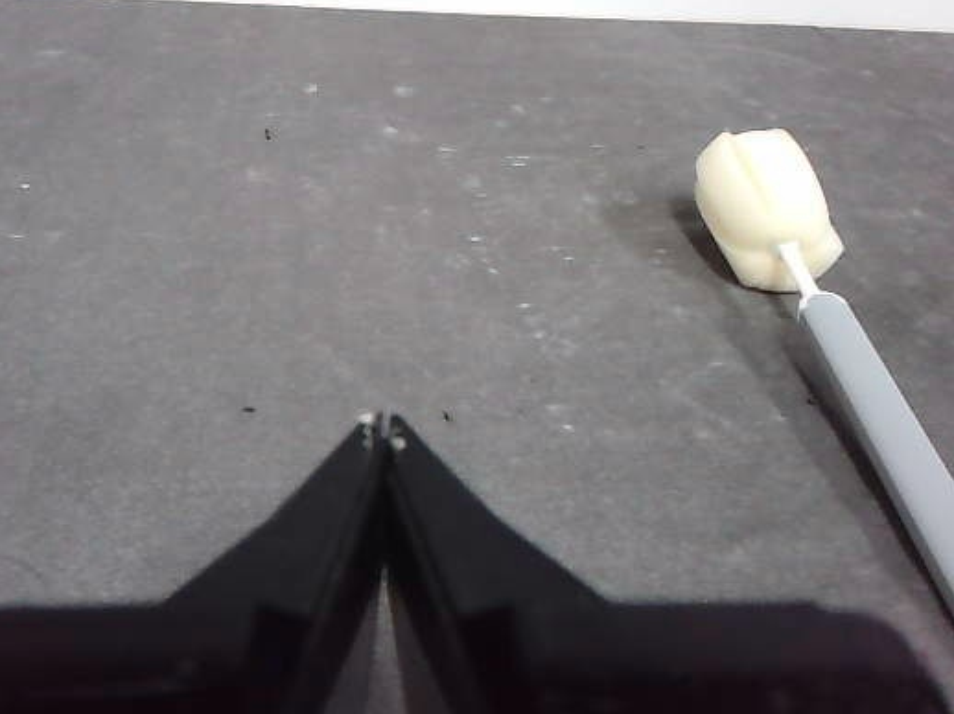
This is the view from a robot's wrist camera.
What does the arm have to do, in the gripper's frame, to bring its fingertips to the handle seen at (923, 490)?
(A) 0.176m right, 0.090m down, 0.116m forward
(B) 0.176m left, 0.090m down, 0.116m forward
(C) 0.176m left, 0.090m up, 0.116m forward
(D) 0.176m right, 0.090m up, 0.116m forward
(A)
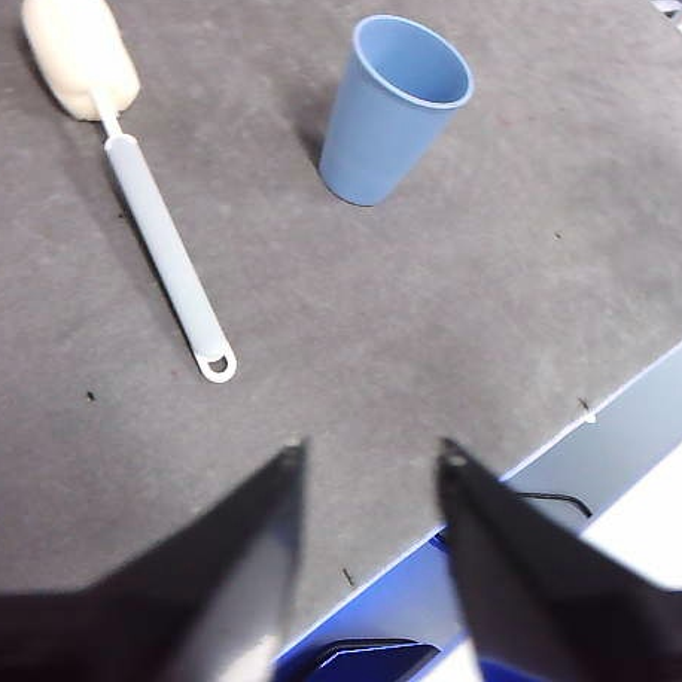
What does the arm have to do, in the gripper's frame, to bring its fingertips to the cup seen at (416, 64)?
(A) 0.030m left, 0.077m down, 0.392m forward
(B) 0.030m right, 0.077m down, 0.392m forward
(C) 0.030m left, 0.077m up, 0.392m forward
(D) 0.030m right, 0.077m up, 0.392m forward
(D)
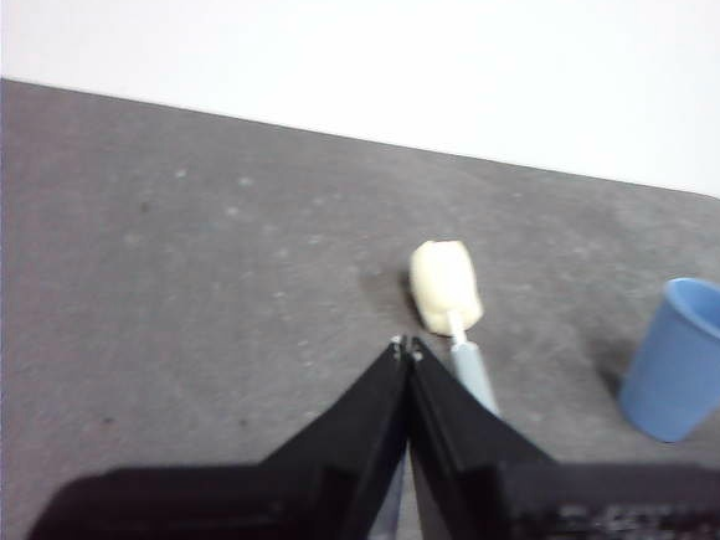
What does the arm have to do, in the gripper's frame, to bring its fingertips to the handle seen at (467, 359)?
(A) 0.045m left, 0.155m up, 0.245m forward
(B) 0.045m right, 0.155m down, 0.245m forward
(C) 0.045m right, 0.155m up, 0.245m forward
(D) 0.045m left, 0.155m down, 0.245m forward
(B)
